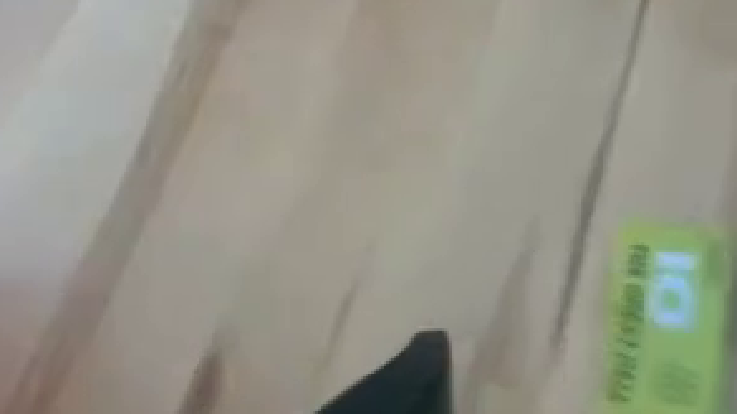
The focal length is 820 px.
Which object has the greater depth, point x=584, y=390 or point x=392, y=8?
Between point x=584, y=390 and point x=392, y=8, the greater distance from the camera belongs to point x=392, y=8.
Determine whether point x=548, y=147 or point x=687, y=286 is closer to the camera.
In the depth comparison of point x=548, y=147 and point x=687, y=286, the closer one is point x=687, y=286.
How far away does point x=127, y=367 sit from the point where this was shot?
The depth of point x=127, y=367 is 0.23m.
Find the depth of point x=559, y=82.
Relative to the camera, point x=559, y=82 sits at a depth of 0.26m.
